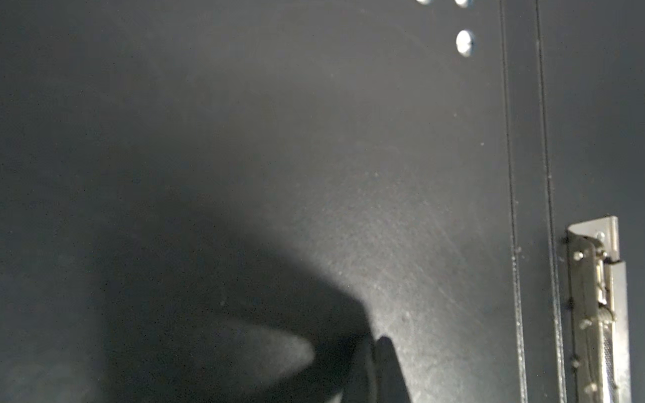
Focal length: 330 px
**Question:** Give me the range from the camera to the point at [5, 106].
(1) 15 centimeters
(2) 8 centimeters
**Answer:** 2

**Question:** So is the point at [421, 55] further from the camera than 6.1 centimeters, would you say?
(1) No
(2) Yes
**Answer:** 2

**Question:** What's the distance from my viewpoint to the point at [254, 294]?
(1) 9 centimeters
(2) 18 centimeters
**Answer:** 1

